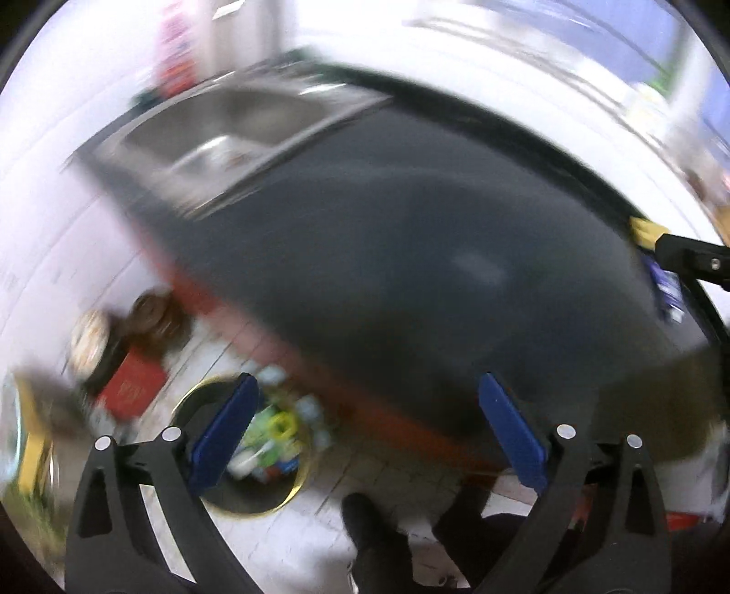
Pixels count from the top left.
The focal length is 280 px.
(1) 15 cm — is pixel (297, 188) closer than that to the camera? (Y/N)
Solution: N
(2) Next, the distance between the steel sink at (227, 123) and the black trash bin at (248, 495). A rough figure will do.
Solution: 85 cm
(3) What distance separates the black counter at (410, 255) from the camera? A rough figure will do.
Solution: 24 cm
